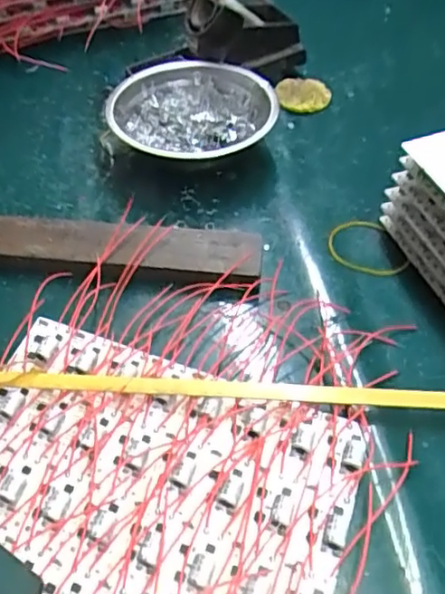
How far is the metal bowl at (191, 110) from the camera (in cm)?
46.6
